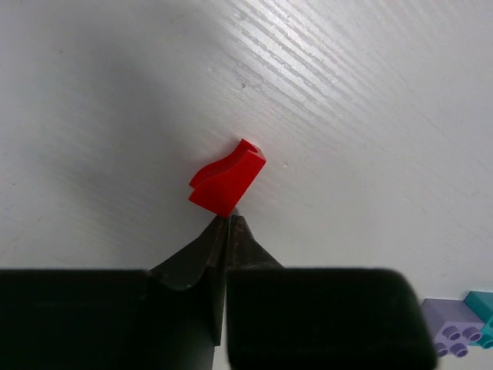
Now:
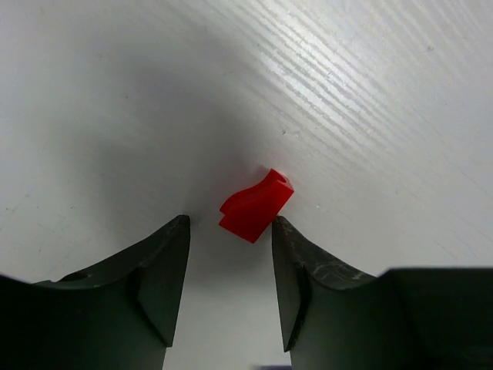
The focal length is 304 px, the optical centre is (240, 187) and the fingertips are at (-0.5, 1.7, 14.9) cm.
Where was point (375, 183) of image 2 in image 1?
[343, 137]
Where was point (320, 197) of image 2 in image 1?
[287, 156]
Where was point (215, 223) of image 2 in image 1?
[184, 197]
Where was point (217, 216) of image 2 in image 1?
[186, 189]
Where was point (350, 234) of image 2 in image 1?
[320, 193]
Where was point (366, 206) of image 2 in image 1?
[335, 162]
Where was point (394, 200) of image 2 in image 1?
[363, 154]
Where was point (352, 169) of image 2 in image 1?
[318, 124]
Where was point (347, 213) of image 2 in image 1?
[315, 172]
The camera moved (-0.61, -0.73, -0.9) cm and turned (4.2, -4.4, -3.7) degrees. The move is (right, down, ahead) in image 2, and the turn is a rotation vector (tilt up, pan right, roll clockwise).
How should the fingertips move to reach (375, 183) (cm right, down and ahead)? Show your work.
Match in image 1: (343, 137)
Lens distortion: small
With the camera's turn undone = (343, 137) rotated by (-4.2, 4.4, 3.7) degrees = (371, 166)
Disparity in y = 166 − 183 = -17 px
Pixels from centre = 166 − 187 = -21 px
Depth = (focal length × move down − pixels from centre × move ahead) / disparity = (304 × (-0.73) − (-21) × (-0.9)) / (-17) = (-221.92 − 18.9) / (-17) = -240.82 / (-17) = 14.2 cm
Right of the camera = (x − centre x) × depth / focal length = (375 − 240) × 14.2 / 304 = 6.3 cm
Down from the camera = (y − centre y) × depth / focal length = (183 − 187) × 14.2 / 304 = -0.2 cm
Offset = (right, down, depth) − fingertips = (6.3, -0.2, 14.2) − (-0.5, 1.7, 14.9) = (6.8, -1.9, -0.7) cm
Between the fingers? no
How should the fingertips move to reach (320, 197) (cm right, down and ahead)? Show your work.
Match in image 1: (287, 156)
Lens distortion: small
With the camera's turn undone = (287, 156) rotated by (-4.2, 4.4, 3.7) degrees = (312, 182)
Disparity in y = 182 − 197 = -15 px
Pixels from centre = 182 − 187 = -5 px
Depth = (focal length × move down − pixels from centre × move ahead) / disparity = (304 × (-0.73) − (-5) × (-0.9)) / (-15) = (-221.92 − 4.5) / (-15) = -226.42 / (-15) = 15.1 cm
Right of the camera = (x − centre x) × depth / focal length = (320 − 240) × 15.1 / 304 = 4.0 cm
Down from the camera = (y − centre y) × depth / focal length = (197 − 187) × 15.1 / 304 = 0.5 cm
Offset = (right, down, depth) − fingertips = (4.0, 0.5, 15.1) − (-0.5, 1.7, 14.9) = (4.5, -1.2, 0.2) cm
Between the fingers? maybe
